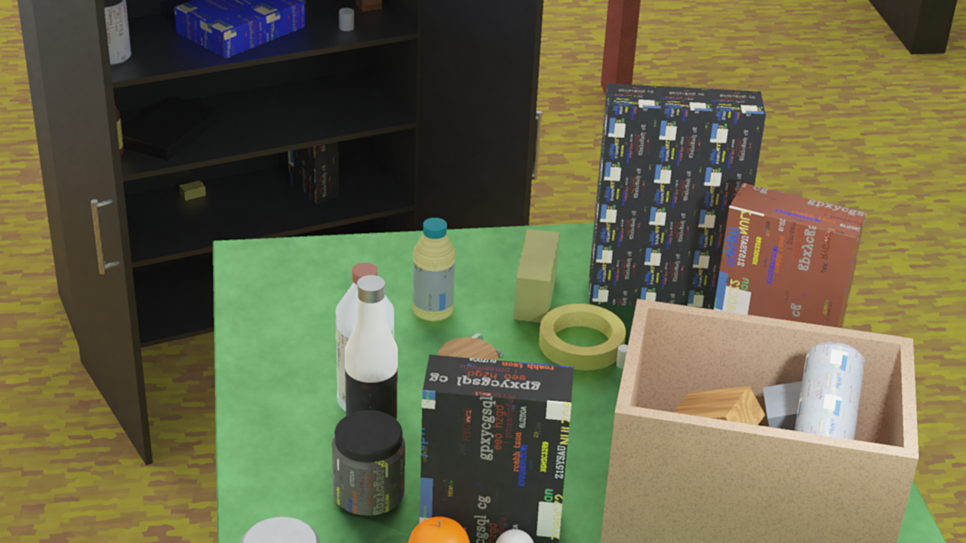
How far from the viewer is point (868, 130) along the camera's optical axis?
4.21 meters

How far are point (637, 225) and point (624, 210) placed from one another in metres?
0.03

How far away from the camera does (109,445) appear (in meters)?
3.08

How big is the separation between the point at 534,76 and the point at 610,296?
892mm

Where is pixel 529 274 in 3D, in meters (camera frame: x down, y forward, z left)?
(0.003, 2.062, -0.060)

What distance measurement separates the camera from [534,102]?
2953 mm

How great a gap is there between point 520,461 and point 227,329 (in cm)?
53.9

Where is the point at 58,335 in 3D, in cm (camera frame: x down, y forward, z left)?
(13.6, 335.7, 89.4)

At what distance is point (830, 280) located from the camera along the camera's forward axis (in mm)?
1909

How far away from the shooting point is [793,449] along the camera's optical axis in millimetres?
1586

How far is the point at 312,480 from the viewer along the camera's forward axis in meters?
1.83

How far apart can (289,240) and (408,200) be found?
1.23 metres

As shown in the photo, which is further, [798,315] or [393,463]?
[798,315]

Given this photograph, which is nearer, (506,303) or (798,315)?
(798,315)

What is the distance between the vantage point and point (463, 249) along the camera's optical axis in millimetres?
2225

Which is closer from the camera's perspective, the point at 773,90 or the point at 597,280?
the point at 597,280

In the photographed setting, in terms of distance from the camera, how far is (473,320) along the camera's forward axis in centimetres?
209.0
